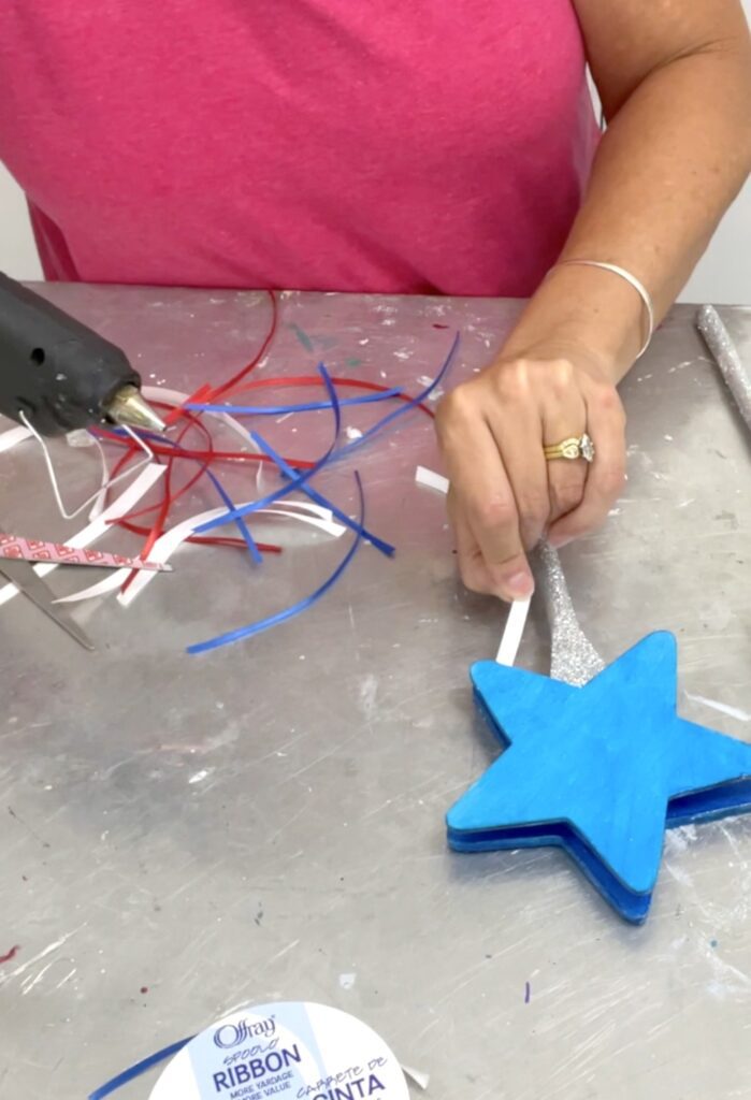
Identify the one closer to the camera: the silver glitter stick seen at column 565, row 627 or the blue ribbon seen at column 292, row 407. The silver glitter stick
